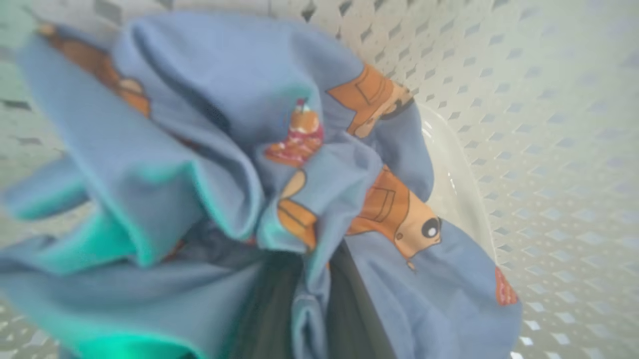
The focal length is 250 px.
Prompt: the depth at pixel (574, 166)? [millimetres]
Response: About 155 millimetres.

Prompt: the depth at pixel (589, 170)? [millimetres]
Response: About 153 millimetres.

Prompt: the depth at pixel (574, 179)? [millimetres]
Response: About 156 millimetres.

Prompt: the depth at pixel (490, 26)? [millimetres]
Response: About 143 millimetres.

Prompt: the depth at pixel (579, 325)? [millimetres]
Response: About 160 millimetres.

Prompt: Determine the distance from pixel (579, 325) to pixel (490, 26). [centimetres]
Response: About 21.2 centimetres.

